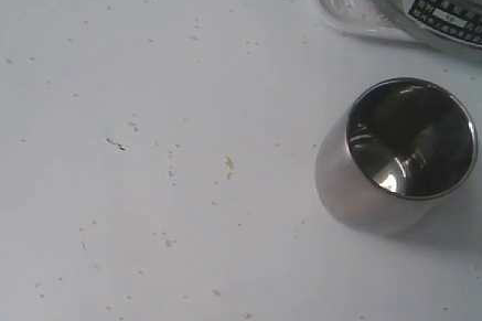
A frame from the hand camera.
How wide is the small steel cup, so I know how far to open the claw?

The true width of the small steel cup is 63 mm.

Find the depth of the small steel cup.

Looking through the camera, the small steel cup is about 330 mm away.

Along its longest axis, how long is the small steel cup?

At its longest, the small steel cup measures roughly 89 mm.

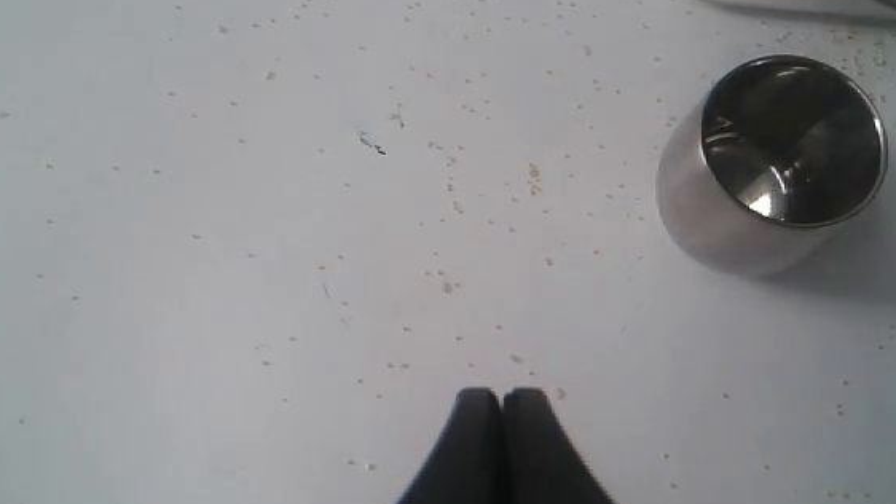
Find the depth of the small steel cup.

Looking through the camera, the small steel cup is about 336 mm away.

